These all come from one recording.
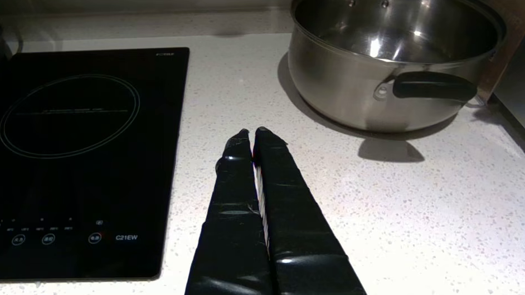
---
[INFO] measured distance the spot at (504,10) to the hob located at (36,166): 61.0 cm
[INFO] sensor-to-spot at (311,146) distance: 45.0 cm
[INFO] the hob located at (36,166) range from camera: 40.1 cm
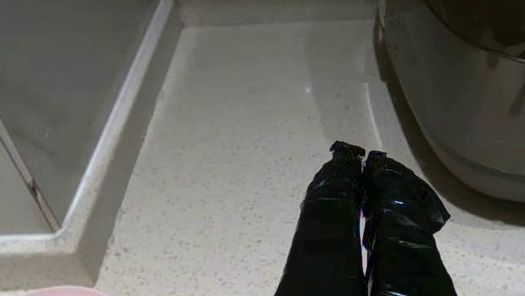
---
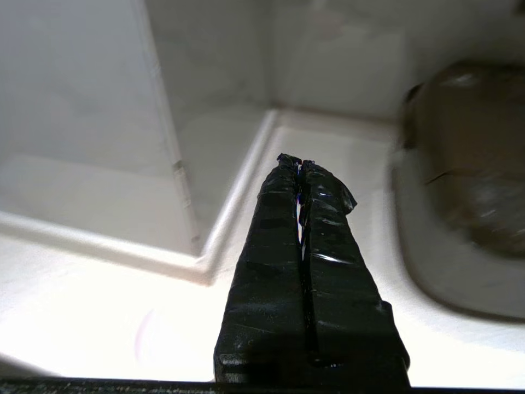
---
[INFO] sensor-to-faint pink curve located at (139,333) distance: 44.2 cm
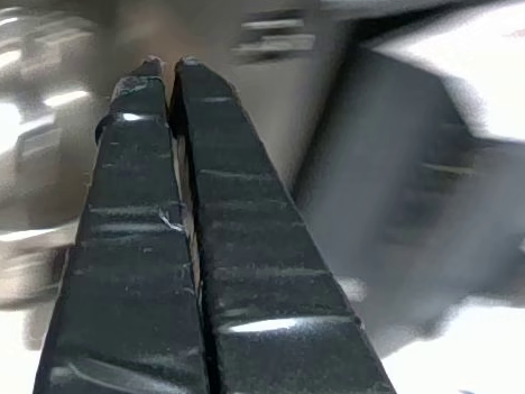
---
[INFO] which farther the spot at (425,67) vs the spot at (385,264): The spot at (385,264)
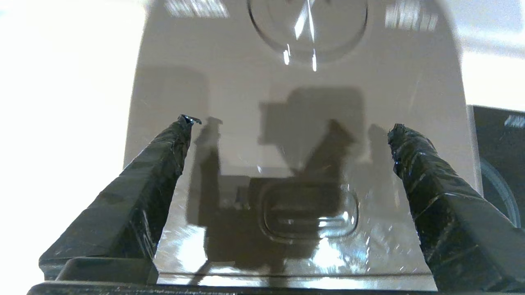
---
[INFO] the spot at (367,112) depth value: 18.8 cm
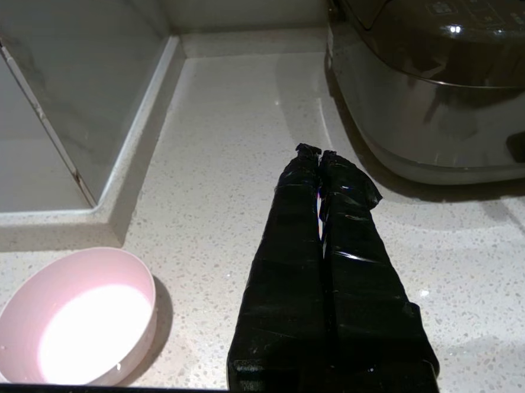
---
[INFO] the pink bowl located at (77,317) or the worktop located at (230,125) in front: The pink bowl
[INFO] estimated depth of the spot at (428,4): 30.5 cm
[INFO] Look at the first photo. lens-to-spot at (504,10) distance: 48.5 cm
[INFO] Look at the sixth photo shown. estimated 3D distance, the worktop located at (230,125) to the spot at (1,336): 32.7 cm
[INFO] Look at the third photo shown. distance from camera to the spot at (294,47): 62.8 cm
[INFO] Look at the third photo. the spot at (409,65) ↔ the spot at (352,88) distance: 10.0 cm
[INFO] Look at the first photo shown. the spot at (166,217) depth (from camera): 36.2 cm
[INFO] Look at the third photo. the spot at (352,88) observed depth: 65.7 cm
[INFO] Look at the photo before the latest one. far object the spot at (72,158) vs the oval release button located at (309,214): The spot at (72,158)
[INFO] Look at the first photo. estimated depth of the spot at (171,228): 35.4 cm
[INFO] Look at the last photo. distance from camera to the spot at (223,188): 43.0 cm
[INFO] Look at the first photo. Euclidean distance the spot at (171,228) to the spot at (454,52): 43.9 cm
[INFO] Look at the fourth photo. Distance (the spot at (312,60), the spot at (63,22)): 27.2 cm
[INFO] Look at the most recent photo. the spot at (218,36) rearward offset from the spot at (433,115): 29.6 cm
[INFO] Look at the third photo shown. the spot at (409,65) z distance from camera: 60.9 cm
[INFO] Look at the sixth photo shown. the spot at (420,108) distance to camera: 32.2 cm
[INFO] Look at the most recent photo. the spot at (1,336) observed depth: 28.9 cm
